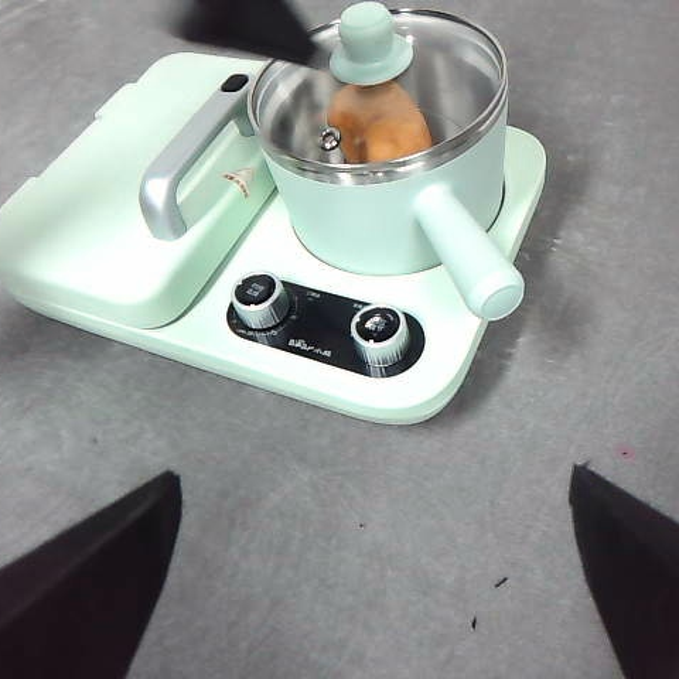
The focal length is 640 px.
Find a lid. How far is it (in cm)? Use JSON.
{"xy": [450, 67], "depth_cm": 41.7}
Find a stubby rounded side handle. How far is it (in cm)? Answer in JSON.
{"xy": [487, 279], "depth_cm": 31.7}
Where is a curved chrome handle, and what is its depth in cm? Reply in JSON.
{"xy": [224, 106], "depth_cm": 42.9}
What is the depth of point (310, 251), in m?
0.437
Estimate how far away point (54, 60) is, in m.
0.764
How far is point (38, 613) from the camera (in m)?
0.079
